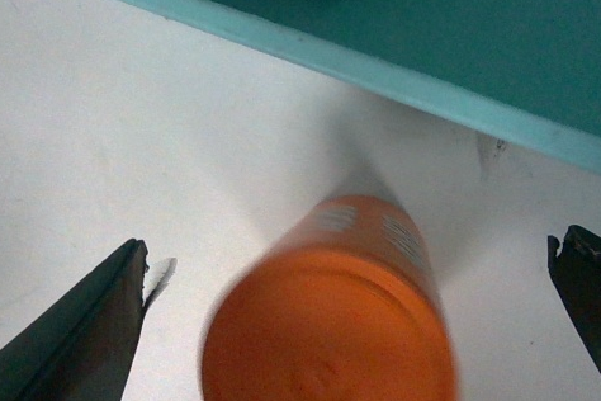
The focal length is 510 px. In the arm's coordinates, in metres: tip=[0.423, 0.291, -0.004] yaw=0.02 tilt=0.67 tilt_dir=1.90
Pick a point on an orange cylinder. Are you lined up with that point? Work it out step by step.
Orange cylinder: pixel (330, 339)
Where the gripper would land if lowered vertically: (329, 243)
Error right in the image ≈ 0.002 m
Error up in the image ≈ -0.015 m
Image right, in the arm's axes = (cos(yaw), sin(yaw)) = (cos(0.02), sin(0.02)) = (1.000, 0.020)
Image up, in the arm's axes = (-sin(yaw), cos(yaw)) = (-0.020, 1.000)
Move = error right × image right + error up × image up = 0.002 × (1.000, 0.020) + (-0.015) × (-0.020, 1.000) = (0.002, -0.015) m
New position = tip + move = (0.423, 0.291) + (0.002, -0.015) = (0.425, 0.276) m
Length of the move = √(0.002² + (-0.015)²) = 0.015 m
Lined up (within 0.02 m)? 0.015 < 0.02, so yes
